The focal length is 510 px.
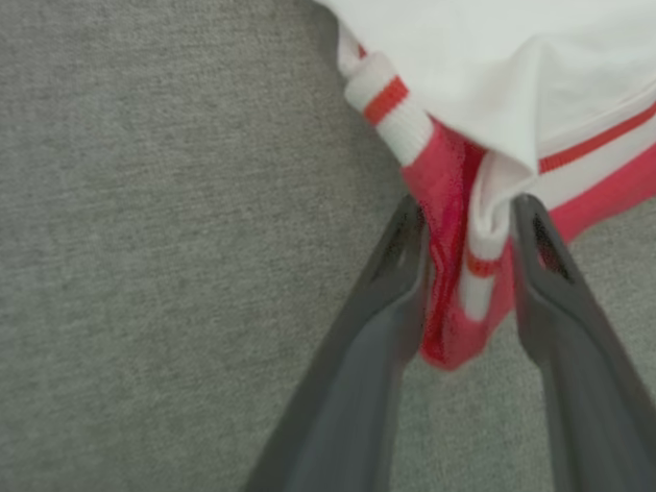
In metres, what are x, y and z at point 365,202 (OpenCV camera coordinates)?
(0.010, -0.011, 0.134)

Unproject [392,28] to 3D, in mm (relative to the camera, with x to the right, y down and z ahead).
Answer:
(14, -48, 109)

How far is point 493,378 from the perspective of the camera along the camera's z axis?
0.447ft

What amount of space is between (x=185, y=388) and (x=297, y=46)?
8.8 centimetres

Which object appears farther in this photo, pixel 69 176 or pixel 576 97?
pixel 69 176

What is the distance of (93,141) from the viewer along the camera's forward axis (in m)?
0.130

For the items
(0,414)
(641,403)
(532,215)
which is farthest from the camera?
(0,414)

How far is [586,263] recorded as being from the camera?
0.456 ft

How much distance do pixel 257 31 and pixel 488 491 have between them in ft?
0.447

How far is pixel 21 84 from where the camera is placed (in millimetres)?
130

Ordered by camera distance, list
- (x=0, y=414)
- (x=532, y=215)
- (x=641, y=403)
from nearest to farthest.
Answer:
(x=641, y=403) < (x=532, y=215) < (x=0, y=414)

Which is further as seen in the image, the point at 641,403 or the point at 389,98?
the point at 389,98

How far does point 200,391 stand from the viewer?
12.9cm

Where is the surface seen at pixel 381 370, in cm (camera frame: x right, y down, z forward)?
(0.7, 1.7, 7.1)

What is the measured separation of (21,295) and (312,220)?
6.3 cm

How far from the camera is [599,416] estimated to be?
0.197 feet

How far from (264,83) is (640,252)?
0.395ft

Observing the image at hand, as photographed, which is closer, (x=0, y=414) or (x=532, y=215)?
(x=532, y=215)

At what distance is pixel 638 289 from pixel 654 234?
0.018 meters

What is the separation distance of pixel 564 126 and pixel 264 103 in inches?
2.97

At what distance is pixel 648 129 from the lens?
11.6 centimetres

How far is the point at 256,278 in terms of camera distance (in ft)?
0.429

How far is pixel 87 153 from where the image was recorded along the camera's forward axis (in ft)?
0.425
